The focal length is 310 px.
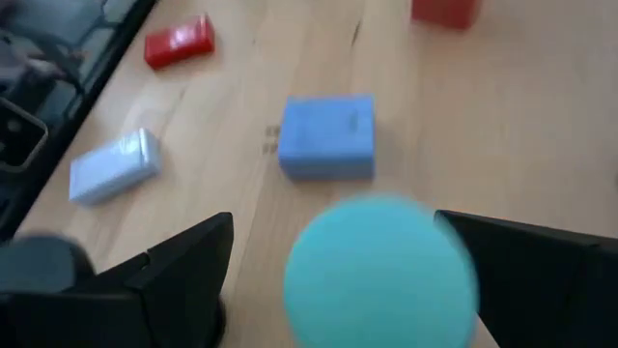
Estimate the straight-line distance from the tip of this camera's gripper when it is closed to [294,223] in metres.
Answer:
0.083

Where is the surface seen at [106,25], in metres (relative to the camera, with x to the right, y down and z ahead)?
(-0.222, -0.163, 0.345)

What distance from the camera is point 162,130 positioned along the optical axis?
251 millimetres

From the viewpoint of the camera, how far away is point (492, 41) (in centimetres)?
22.1

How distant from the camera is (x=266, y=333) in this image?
164 millimetres

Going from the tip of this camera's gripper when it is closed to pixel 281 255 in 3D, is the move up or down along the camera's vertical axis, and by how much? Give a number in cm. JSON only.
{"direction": "down", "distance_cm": 2.9}

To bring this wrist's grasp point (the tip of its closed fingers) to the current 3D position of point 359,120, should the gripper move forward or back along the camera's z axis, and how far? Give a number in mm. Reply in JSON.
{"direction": "forward", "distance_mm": 71}

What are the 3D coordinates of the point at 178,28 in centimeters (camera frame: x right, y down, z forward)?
(-11.7, -13.0, 28.2)

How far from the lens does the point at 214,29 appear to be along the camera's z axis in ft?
0.981

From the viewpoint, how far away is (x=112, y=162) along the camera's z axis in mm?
222

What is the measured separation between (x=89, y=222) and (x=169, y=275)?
7.85 inches

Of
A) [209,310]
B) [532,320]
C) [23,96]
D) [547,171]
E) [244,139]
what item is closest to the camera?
[532,320]

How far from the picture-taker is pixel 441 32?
0.773ft

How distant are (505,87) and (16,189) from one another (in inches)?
14.31

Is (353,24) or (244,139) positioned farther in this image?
(353,24)

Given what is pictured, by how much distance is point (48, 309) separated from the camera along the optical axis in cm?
4.1

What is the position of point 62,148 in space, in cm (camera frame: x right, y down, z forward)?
(-20.9, -2.1, 26.6)

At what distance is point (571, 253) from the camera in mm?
63

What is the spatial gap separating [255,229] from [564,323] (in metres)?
0.155

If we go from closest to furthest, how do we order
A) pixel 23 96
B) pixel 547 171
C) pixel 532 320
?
pixel 532 320, pixel 547 171, pixel 23 96

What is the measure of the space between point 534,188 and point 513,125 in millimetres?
42

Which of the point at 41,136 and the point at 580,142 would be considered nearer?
the point at 580,142

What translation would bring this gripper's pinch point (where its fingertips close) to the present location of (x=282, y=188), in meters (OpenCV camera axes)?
(-0.027, -0.008, 0.093)

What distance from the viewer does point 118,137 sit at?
0.258 meters

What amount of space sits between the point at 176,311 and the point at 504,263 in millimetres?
78

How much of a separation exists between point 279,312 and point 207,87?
18.7cm

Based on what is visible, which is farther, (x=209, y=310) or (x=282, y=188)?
(x=282, y=188)
